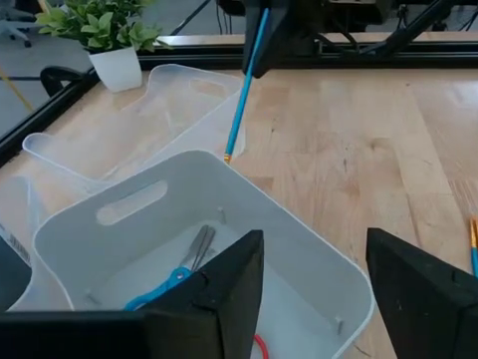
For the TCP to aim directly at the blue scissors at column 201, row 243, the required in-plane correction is 8.4 centimeters left and 9.6 centimeters down.
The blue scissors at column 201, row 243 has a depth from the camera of 29.1 centimeters.
